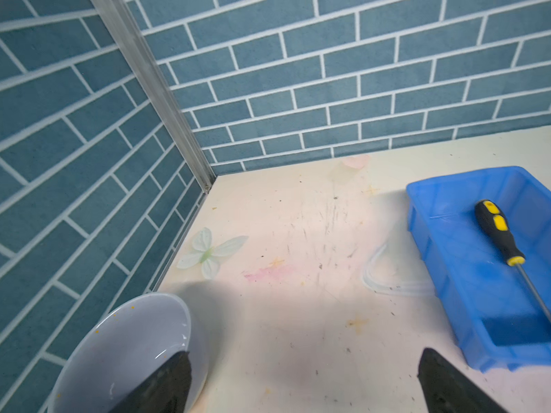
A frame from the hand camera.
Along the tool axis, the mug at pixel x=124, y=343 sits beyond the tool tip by 10 centimeters.
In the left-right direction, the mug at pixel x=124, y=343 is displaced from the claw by 20 centimeters left.
